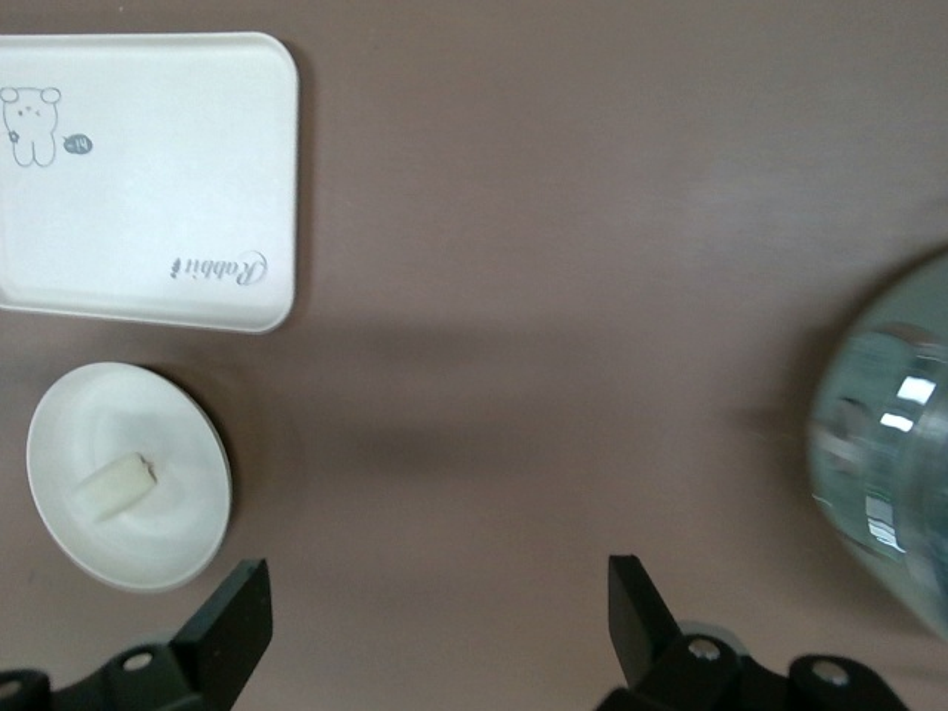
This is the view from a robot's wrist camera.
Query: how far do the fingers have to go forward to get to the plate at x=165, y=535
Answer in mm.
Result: 328 millimetres
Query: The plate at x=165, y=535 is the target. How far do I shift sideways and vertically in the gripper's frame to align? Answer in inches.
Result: left by 10 inches, down by 5 inches
